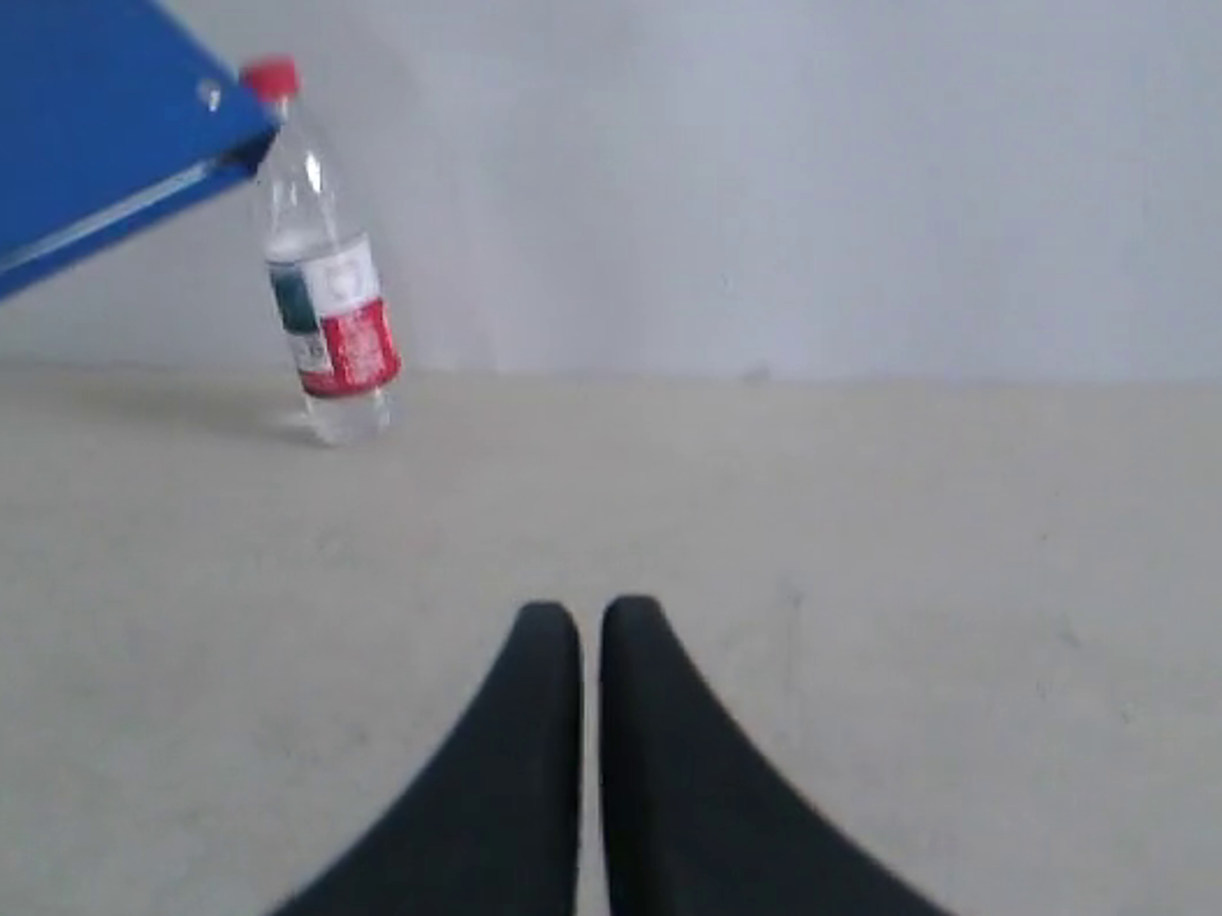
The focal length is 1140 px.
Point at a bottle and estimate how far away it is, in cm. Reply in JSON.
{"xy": [321, 265], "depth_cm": 69.0}
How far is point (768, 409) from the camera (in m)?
0.693
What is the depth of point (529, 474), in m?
0.666
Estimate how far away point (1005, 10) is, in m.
0.578
